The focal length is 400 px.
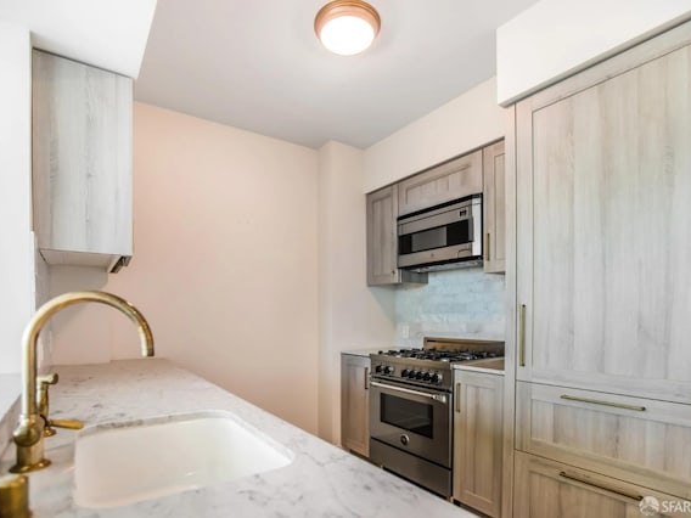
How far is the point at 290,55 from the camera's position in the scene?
219cm

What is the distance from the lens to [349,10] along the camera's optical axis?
1.74 meters

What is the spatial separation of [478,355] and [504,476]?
0.79m

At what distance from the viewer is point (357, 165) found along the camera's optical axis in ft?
11.4

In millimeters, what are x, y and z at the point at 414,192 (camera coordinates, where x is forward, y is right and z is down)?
(3023, 511, -497)

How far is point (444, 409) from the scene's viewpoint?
2304mm

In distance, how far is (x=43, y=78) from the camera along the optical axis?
1.60 m

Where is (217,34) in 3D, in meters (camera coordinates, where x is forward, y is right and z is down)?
(2.00, -0.65, -1.13)

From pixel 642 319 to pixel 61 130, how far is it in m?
2.42

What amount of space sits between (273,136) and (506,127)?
1.87m

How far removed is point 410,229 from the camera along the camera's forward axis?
303 centimetres

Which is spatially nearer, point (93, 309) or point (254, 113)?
point (93, 309)

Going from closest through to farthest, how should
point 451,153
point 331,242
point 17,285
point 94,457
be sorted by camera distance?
point 94,457 → point 17,285 → point 451,153 → point 331,242

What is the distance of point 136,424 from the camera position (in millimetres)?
1081

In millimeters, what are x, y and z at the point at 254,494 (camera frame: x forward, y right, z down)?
(669, -153, 395)

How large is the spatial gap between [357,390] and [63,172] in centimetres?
230

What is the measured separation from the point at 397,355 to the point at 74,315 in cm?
203

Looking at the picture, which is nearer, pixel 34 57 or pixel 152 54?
pixel 34 57

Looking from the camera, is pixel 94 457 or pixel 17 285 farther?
pixel 17 285

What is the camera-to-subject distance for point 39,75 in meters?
1.59

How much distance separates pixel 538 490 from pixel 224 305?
219cm

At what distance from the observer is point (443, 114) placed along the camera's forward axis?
276cm

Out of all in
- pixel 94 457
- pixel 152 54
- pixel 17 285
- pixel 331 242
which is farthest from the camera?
pixel 331 242
